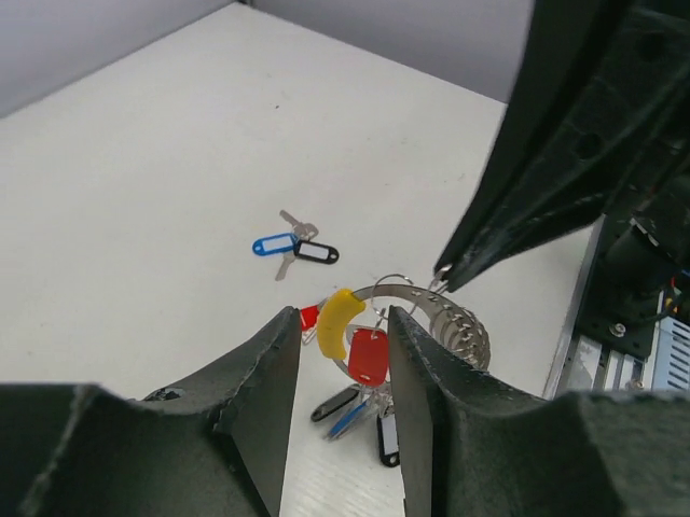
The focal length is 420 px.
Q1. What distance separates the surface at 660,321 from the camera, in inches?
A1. 17.1 in

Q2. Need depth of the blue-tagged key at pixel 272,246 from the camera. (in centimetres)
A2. 44.4 cm

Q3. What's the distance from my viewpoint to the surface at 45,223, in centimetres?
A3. 43.9 cm

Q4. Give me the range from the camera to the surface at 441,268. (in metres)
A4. 0.188 m

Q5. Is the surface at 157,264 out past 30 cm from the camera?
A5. Yes

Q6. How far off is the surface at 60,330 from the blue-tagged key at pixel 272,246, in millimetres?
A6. 206 mm

